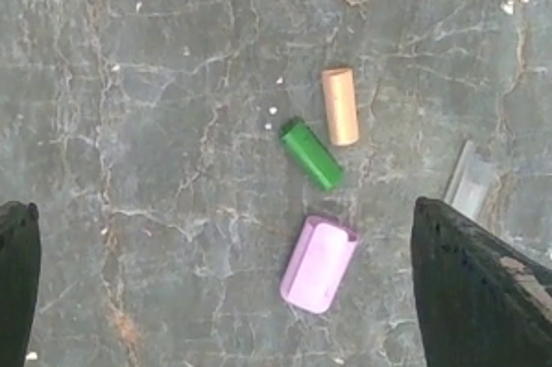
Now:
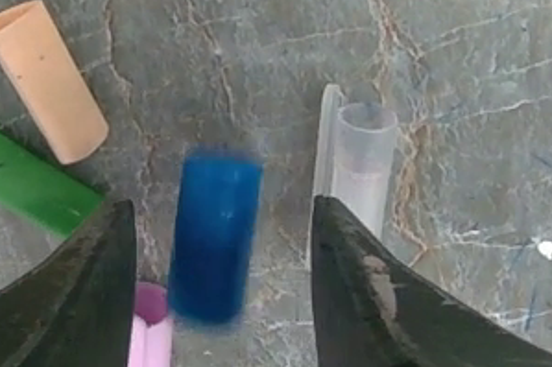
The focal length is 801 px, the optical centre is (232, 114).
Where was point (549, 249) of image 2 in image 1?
out of view
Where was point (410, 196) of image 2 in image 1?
[492, 210]
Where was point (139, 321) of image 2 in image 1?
[345, 234]
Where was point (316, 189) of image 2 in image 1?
[448, 195]
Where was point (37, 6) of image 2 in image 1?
[349, 71]
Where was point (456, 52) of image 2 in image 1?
[530, 140]
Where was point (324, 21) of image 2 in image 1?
[473, 110]
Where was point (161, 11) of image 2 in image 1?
[401, 88]
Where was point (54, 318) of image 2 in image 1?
on the gripper
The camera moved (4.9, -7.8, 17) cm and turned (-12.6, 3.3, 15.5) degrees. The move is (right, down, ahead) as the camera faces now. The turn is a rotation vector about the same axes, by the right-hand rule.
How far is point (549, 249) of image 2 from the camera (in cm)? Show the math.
Same point in image 1: out of view, so can't triangulate
Depth ≈ 16.9 cm
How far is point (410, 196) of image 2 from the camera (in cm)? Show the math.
Same point in image 1: (492, 210)
Lens distortion: small
Corrected for the turn = (492, 210) rotated by (12.6, -3.3, -15.5) degrees = (436, -31)
Shift in y = -31 − 196 = -227 px
Pixels from centre = -31 − 114 = -145 px
Depth = (focal length × move down − pixels from centre × move ahead) / shift = (801 × (-7.8) − (-145) × 17) / (-227) = (-6247.8 − (-2465)) / (-227) = -3782.8 / (-227) = 16.7 cm
